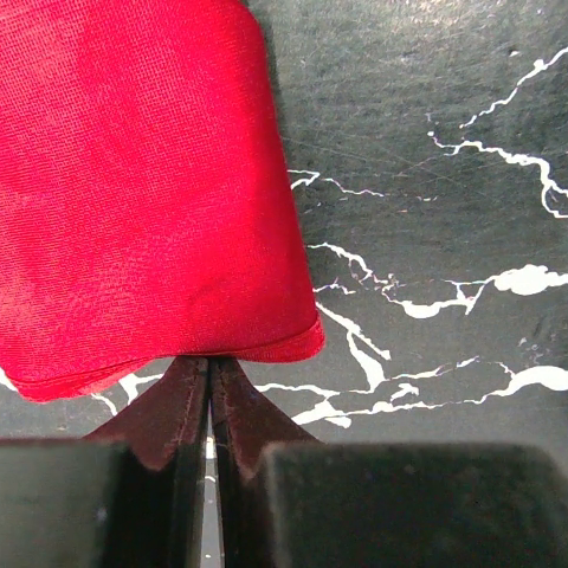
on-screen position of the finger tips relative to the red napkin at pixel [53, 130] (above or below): below
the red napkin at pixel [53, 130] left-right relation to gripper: left
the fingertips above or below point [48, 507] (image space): above
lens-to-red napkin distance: 10.6 centimeters
